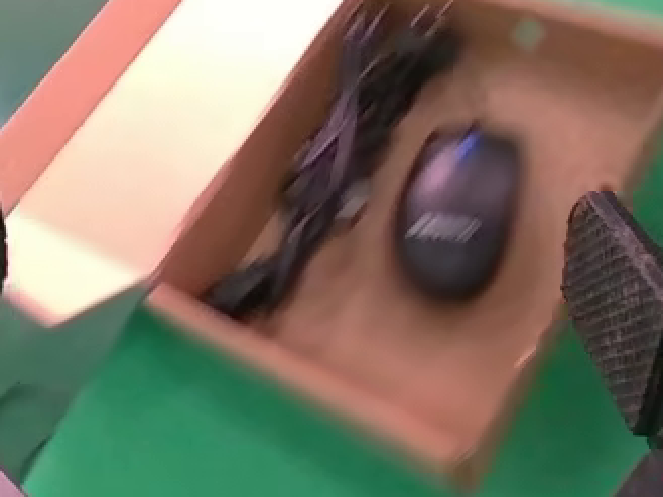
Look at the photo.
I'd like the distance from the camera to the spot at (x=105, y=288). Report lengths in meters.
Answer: 0.47
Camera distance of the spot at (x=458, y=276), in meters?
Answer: 0.44
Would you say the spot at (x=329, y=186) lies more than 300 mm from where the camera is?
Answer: Yes.
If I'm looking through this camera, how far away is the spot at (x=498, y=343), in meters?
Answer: 0.44
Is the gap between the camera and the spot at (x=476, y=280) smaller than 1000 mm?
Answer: Yes.
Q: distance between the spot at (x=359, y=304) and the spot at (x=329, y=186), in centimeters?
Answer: 7
